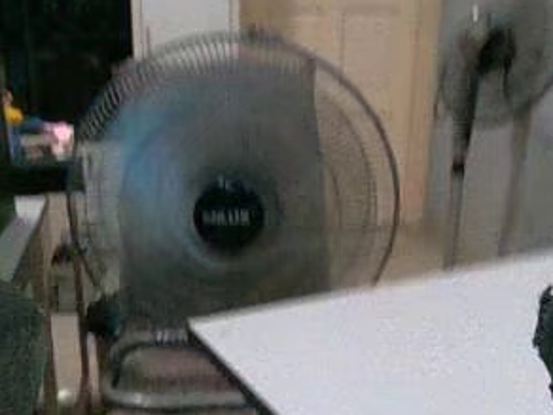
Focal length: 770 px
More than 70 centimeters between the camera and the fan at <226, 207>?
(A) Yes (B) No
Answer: A
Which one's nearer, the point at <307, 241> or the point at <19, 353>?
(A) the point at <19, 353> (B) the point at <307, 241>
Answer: A
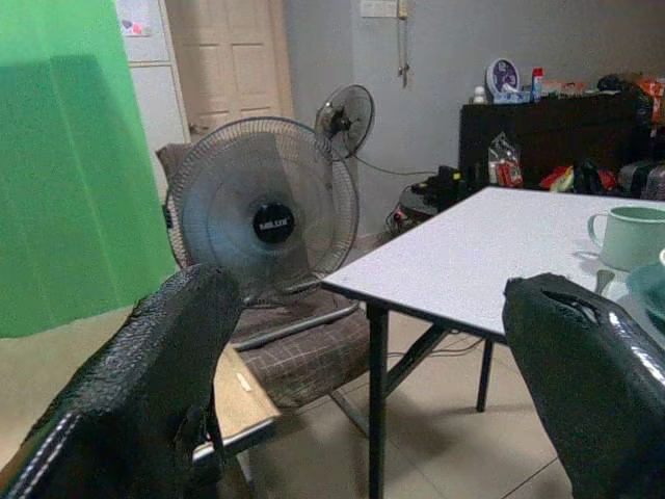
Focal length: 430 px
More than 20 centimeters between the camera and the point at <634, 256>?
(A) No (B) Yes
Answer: B
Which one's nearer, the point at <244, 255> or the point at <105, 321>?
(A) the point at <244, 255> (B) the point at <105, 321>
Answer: B
